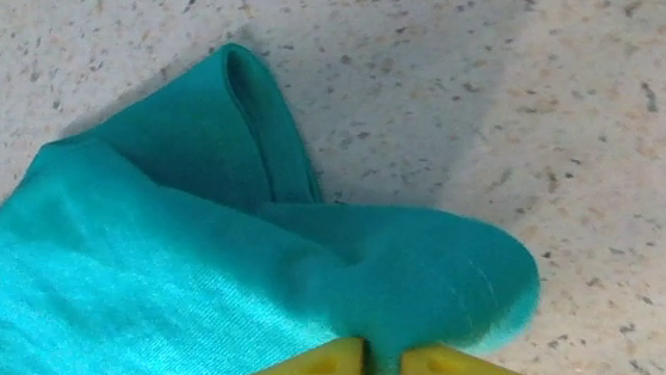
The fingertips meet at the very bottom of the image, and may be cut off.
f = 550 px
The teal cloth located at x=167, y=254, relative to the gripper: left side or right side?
Left.

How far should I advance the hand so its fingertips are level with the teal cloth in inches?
2.0 inches.

